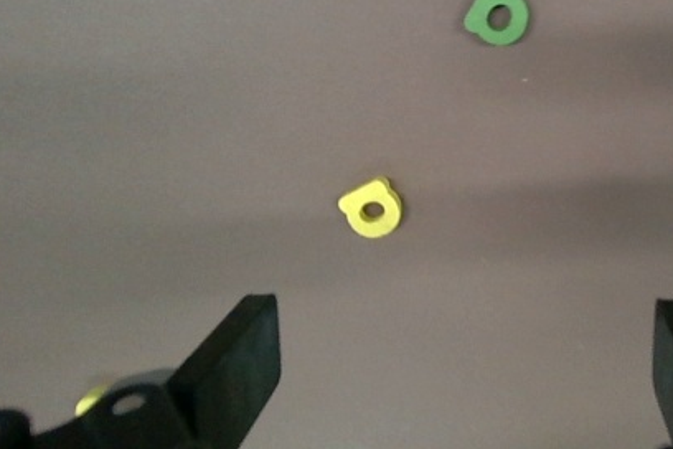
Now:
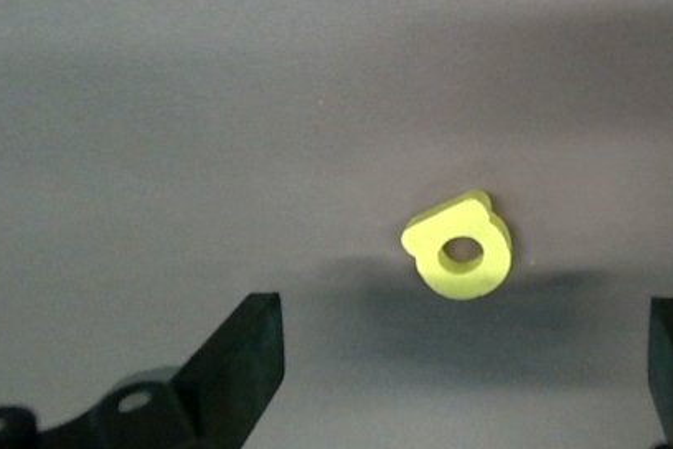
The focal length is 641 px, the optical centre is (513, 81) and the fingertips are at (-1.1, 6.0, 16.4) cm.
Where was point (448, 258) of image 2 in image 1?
[365, 214]
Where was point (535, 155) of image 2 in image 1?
[412, 156]
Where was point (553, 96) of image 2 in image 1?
[420, 123]
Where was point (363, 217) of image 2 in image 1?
[316, 192]
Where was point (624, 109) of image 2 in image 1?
[458, 129]
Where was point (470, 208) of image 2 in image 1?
[377, 186]
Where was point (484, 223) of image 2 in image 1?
[384, 194]
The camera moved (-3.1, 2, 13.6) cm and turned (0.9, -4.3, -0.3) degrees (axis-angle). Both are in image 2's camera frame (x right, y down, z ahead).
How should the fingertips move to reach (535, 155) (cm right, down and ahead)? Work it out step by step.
In image 1: (412, 156)
Lens distortion: small
Without the rotation = (412, 156) rotated by (-0.9, 4.3, 0.3) degrees = (460, 165)
Disparity in x = 460 - 535 = -75 px
Pixels from centre = 460 - 513 = -53 px
Depth = (focal length × move right - pixels from centre × move ahead) / disparity = (641 × (-3.1) - (-53) × 13.6) / (-75) = (-1987.1 - (-720.8)) / (-75) = -1266.3 / (-75) = 16.9 cm
Right of the camera = (x - centre x) × depth / focal length = (535 - 513) × 16.9 / 641 = 0.6 cm
Down from the camera = (y - centre y) × depth / focal length = (155 - 81) × 16.9 / 641 = 2.0 cm
Offset = (right, down, depth) - fingertips = (0.6, 2.0, 16.9) - (-1.1, 6.0, 16.4) = (1.7, -4.0, 0.5) cm
Between the fingers? no
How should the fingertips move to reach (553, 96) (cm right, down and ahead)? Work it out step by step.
In image 1: (420, 123)
Lens distortion: small
Without the rotation = (420, 123) rotated by (-0.9, 4.3, 0.3) degrees = (468, 132)
Disparity in x = 468 - 553 = -85 px
Pixels from centre = 468 - 513 = -45 px
Depth = (focal length × move right - pixels from centre × move ahead) / disparity = (641 × (-3.1) - (-45) × 13.6) / (-85) = (-1987.1 - (-612)) / (-85) = -1375.1 / (-85) = 16.2 cm
Right of the camera = (x - centre x) × depth / focal length = (553 - 513) × 16.2 / 641 = 1.0 cm
Down from the camera = (y - centre y) × depth / focal length = (96 - 81) × 16.2 / 641 = 0.4 cm
Offset = (right, down, depth) - fingertips = (1.0, 0.4, 16.2) - (-1.1, 6.0, 16.4) = (2.1, -5.6, -0.2) cm
Between the fingers? no
